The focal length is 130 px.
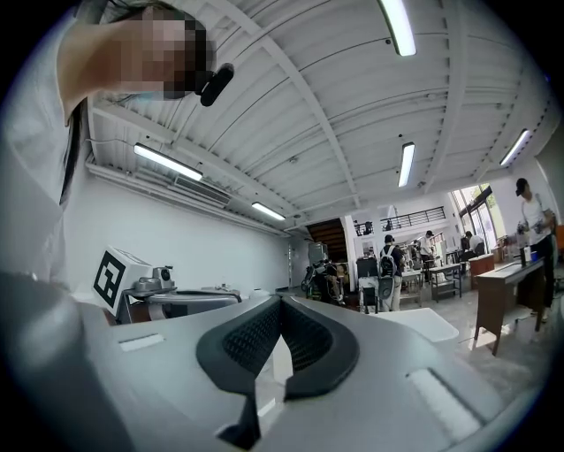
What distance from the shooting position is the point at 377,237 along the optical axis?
2.99 m

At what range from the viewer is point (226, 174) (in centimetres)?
208.3

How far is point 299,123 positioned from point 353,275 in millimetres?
3779

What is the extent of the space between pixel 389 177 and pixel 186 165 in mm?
3810

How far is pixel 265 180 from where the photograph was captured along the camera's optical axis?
259.1 cm

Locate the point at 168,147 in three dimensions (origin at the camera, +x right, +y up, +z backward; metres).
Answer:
(-1.403, 0.978, -1.215)

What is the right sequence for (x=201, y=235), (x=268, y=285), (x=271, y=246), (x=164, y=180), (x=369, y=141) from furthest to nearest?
1. (x=271, y=246)
2. (x=268, y=285)
3. (x=201, y=235)
4. (x=164, y=180)
5. (x=369, y=141)

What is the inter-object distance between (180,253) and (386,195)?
5221 millimetres

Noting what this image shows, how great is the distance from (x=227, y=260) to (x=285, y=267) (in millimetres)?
2578

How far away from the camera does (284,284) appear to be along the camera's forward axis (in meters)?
5.06

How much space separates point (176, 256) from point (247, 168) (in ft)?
7.72

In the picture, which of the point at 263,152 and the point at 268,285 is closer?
the point at 263,152

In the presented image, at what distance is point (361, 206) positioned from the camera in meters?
3.36

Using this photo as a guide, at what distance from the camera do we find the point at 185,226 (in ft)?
8.77

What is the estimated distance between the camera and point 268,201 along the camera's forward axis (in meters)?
3.35

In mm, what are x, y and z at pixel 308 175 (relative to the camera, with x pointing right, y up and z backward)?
(521, 978, -2470)

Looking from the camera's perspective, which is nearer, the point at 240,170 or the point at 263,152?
the point at 263,152

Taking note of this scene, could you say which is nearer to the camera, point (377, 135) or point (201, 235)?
point (377, 135)

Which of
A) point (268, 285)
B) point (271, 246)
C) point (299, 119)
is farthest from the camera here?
point (271, 246)

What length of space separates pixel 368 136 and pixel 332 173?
3.099 ft

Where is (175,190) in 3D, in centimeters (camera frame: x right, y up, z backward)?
(-209.4, 70.2, -218.1)

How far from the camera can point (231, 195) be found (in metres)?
2.71

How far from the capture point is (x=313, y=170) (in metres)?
2.31
